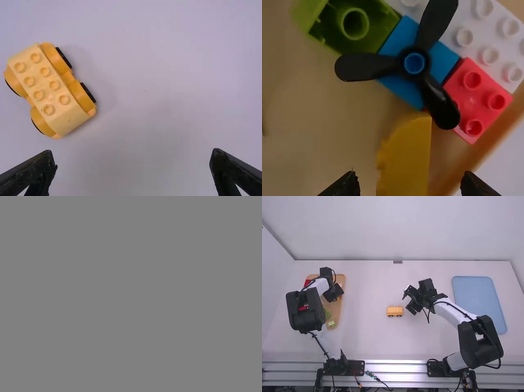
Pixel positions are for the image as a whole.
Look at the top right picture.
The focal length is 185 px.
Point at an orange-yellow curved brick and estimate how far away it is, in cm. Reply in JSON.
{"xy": [408, 174], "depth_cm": 8.5}
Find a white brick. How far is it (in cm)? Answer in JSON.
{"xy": [489, 35], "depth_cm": 9.4}
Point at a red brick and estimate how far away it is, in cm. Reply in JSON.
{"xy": [477, 99], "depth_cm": 9.1}
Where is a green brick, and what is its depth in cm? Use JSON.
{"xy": [354, 23], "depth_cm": 8.6}
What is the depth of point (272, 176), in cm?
11.7
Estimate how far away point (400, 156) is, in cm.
8.4
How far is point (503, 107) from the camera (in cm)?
9.1
